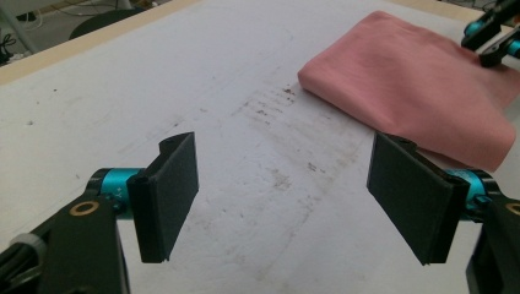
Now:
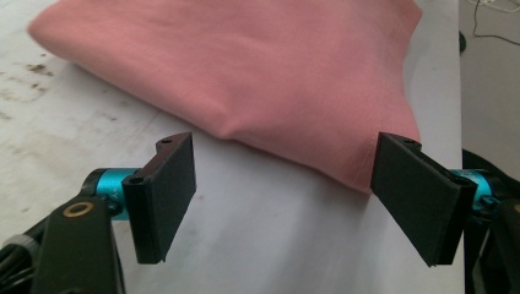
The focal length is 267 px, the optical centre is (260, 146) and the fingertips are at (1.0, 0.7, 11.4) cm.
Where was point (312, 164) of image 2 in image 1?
[444, 152]
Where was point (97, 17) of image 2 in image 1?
[326, 69]
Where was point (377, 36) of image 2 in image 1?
[486, 91]
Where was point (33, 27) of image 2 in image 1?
[300, 72]
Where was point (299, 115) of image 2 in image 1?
[436, 126]
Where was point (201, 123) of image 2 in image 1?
[380, 127]
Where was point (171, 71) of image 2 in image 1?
[364, 100]
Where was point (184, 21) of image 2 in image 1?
[368, 76]
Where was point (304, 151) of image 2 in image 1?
[441, 146]
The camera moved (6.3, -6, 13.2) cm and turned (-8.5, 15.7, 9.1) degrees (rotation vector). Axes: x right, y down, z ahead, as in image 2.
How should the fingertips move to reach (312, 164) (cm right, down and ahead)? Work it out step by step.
Same point in image 1: (444, 152)
Lens distortion: small
Without the rotation = (444, 152) rotated by (8.5, -15.7, -9.1) degrees = (349, 93)
Shift in y = 93 - 164 = -71 px
Pixels from centre = 93 - 146 = -53 px
Depth = (focal length · move down - pixels from centre · move ahead) / shift = (267 · (-6) - (-53) · 13.2) / (-71) = (-1602 - (-699.6)) / (-71) = -902.4 / (-71) = 12.7 cm
Right of the camera = (x - centre x) · depth / focal length = (312 - 260) · 12.7 / 267 = 2.5 cm
Down from the camera = (y - centre y) · depth / focal length = (164 - 146) · 12.7 / 267 = 0.9 cm
Offset = (right, down, depth) - fingertips = (2.5, 0.9, 12.7) - (1.0, 0.7, 11.4) = (1.5, 0.2, 1.3) cm
Would closing now pinch that exact spot? maybe
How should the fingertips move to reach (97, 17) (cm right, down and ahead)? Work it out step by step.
Same point in image 1: (326, 69)
Lens distortion: small
Without the rotation = (326, 69) rotated by (8.5, -15.7, -9.1) degrees = (237, 22)
Shift in x = 237 - 97 = 140 px
Pixels from centre = 237 - 260 = -23 px
Depth = (focal length · move right - pixels from centre · move ahead) / shift = (267 · 6.3 - (-23) · 13.2) / 140 = (1682.1 - (-303.6)) / 140 = 1985.7 / 140 = 14.2 cm
Right of the camera = (x - centre x) · depth / focal length = (97 - 260) · 14.2 / 267 = -8.7 cm
Down from the camera = (y - centre y) · depth / focal length = (17 - 146) · 14.2 / 267 = -6.9 cm
Offset = (right, down, depth) - fingertips = (-8.7, -6.9, 14.2) - (1.0, 0.7, 11.4) = (-9.7, -7.6, 2.8) cm
Would closing now pinch that exact spot? no
